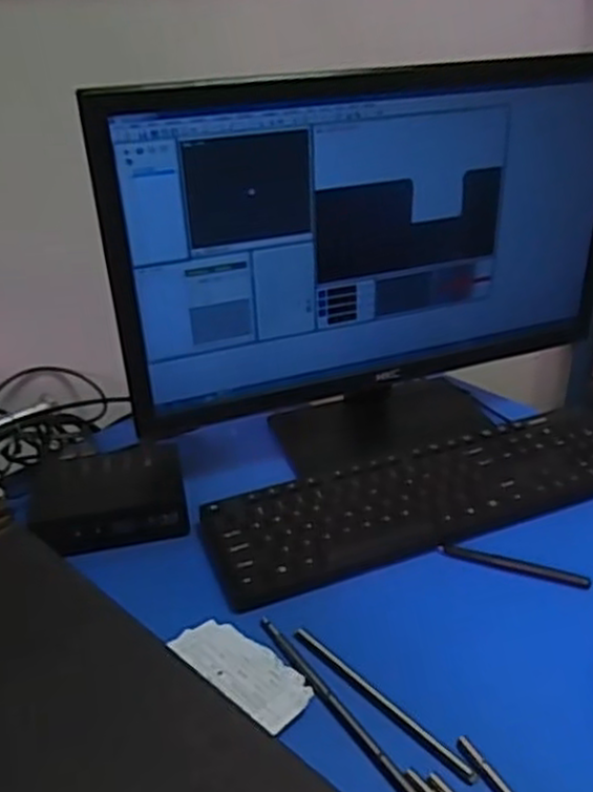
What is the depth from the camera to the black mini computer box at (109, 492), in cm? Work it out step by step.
Edges: (27, 514), (183, 486)
True span across the line of sight ≈ 14.8 cm
Span in the image = √((183 - 27)² + (514 - 486)²) = 158 px
Focal length ≈ 780 px
Distance from the camera = focal length × true span / span in the image = 780 × 14.8 / 158 = 73.1 cm
